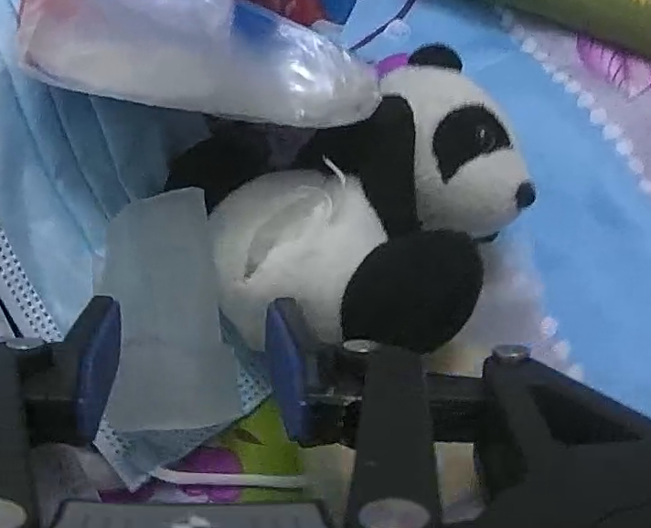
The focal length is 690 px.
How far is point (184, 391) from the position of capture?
0.183 meters

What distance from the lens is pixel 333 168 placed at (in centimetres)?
18.8

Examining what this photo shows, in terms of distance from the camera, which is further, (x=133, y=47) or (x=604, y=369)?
(x=604, y=369)

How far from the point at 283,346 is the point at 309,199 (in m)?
0.068

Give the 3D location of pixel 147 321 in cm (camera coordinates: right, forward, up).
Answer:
(-4.7, 18.0, -1.6)

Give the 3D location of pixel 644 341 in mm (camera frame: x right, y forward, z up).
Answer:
(106, 208, -28)

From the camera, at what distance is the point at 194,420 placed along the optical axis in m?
0.186

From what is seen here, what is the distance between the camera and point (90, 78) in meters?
0.157

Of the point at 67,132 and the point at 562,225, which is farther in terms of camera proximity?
the point at 562,225

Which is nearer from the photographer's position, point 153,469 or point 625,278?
point 153,469

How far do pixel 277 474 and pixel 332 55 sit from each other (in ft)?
0.397

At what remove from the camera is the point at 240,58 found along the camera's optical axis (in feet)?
0.515

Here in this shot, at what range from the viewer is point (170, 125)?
0.663 ft

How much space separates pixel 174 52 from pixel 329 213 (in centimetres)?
5.8

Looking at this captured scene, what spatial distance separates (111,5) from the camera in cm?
14.4

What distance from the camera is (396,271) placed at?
0.562ft

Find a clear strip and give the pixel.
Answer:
(169, 313)

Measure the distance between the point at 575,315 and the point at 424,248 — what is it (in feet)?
0.253
